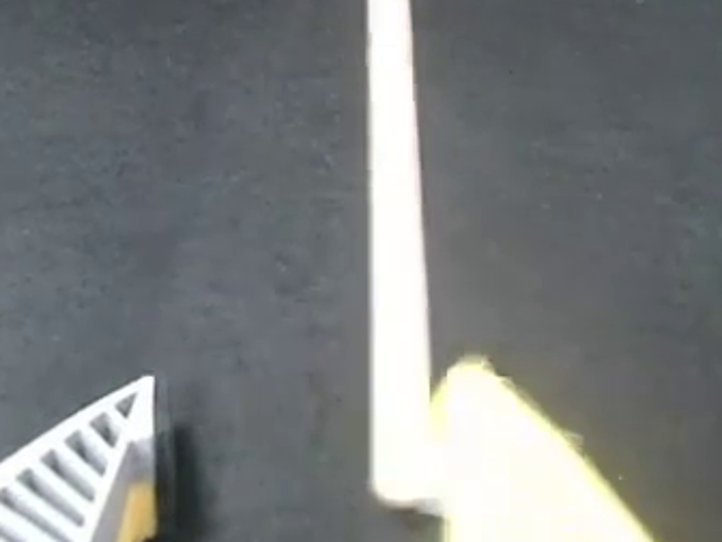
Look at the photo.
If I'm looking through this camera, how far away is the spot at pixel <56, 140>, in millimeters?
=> approximately 164 mm
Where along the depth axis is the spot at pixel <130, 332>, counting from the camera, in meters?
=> approximately 0.15 m
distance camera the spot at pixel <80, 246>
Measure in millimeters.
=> approximately 153 mm
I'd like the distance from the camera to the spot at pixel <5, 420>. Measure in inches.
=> approximately 5 in
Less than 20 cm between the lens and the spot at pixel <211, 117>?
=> yes
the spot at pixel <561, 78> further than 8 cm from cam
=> yes
